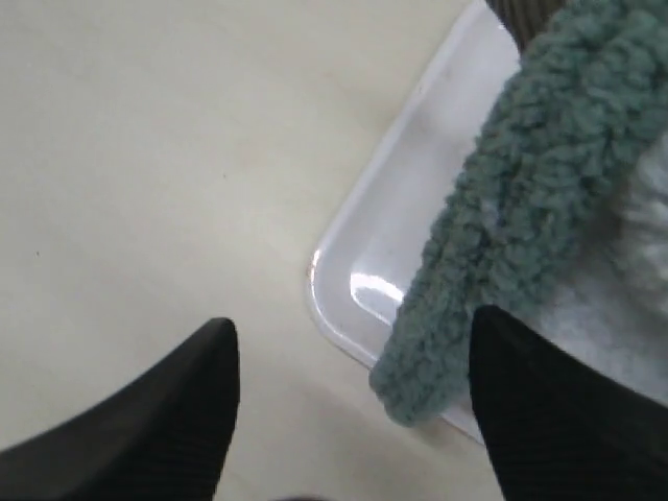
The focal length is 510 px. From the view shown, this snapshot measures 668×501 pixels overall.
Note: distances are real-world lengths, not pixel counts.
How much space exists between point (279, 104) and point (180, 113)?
5.5 cm

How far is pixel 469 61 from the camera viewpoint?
0.264 metres

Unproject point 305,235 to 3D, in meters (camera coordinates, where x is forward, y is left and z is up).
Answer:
(0.250, 0.014, -0.002)

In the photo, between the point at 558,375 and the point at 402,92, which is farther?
the point at 402,92

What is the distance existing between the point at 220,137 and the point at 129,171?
5.1cm

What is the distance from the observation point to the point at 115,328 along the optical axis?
0.249 metres

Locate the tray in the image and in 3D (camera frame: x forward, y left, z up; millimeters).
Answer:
(376, 244), at (243, -20, -7)

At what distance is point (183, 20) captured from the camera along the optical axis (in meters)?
0.296

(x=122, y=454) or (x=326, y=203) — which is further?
(x=326, y=203)

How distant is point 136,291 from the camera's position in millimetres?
253

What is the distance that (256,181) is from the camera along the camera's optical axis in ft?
0.859

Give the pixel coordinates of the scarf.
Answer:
(521, 208)

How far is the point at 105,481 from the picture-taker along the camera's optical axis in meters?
0.057

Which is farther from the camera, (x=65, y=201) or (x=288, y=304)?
(x=65, y=201)

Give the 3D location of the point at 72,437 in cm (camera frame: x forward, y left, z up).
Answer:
(6.8, 3.4, -2.7)

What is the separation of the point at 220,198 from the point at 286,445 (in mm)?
121

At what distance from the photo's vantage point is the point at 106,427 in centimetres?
7.1

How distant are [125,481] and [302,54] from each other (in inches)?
9.83

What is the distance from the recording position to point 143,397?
0.263 ft
